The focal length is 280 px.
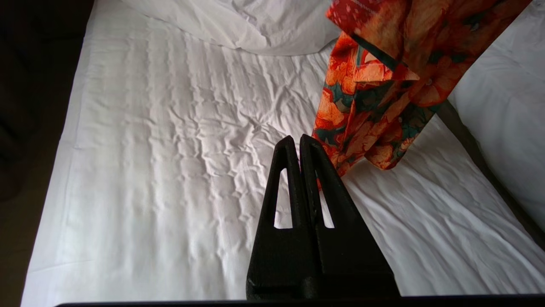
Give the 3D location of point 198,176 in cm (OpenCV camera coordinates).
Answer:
(-18.1, 4.8, 67.9)

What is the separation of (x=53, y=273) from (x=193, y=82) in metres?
0.61

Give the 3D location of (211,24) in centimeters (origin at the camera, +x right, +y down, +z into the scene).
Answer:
(-21.0, -46.4, 96.1)

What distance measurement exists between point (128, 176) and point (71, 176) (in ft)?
0.40

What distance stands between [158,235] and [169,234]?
0.075ft

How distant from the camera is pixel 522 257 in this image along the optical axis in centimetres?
65.2

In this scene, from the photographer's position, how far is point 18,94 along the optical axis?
1291 mm

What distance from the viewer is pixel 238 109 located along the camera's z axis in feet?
2.74

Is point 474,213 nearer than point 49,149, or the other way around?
point 474,213

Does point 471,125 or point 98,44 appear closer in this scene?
point 98,44

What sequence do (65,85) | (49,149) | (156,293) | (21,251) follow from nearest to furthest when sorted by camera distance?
(156,293) → (21,251) → (49,149) → (65,85)

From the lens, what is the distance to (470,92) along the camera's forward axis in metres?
1.34

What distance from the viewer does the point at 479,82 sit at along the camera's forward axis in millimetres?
1286

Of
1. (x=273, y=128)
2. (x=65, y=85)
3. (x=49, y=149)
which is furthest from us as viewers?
(x=65, y=85)

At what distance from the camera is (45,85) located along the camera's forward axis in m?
1.49

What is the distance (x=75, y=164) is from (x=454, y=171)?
3.275ft

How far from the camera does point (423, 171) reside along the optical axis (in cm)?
77.0

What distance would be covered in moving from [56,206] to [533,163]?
1618mm

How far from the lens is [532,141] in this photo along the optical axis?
1.10 m

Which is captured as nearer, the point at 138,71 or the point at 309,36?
the point at 138,71

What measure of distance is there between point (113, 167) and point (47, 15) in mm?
1488

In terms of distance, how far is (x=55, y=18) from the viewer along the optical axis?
1570mm

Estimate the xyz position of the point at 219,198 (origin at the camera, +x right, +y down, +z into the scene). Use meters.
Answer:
(-0.123, 0.099, 0.653)
